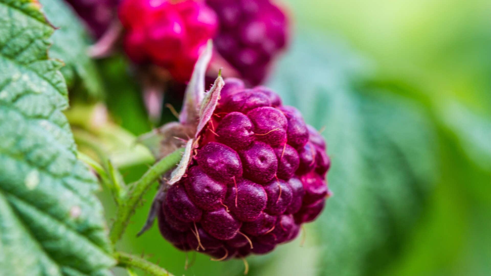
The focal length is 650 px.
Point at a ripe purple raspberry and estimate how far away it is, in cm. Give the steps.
Location: (247, 178)
Opposite edges: (195, 249), (295, 109)
Size in pixels = √((295 - 195)² + (249 - 109)²) = 172 px
Real size ≈ 1.8 cm
Distance = focal length × real size / size in pixels = 650 × 1.8 / 172 = 6.8 cm
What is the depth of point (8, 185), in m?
0.058
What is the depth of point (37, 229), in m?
0.058
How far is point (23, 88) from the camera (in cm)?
6.2
